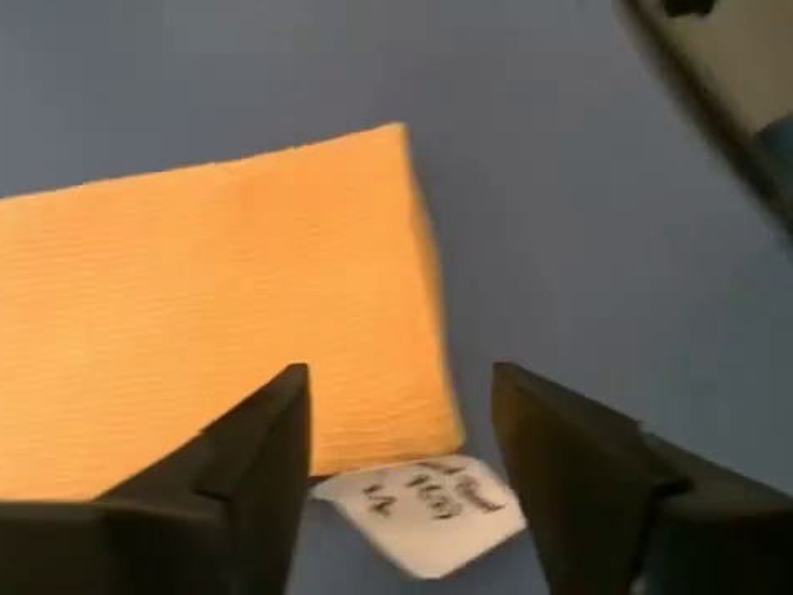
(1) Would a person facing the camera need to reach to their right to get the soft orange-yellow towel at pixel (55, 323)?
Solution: yes
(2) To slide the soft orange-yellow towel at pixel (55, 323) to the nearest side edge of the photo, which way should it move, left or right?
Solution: left
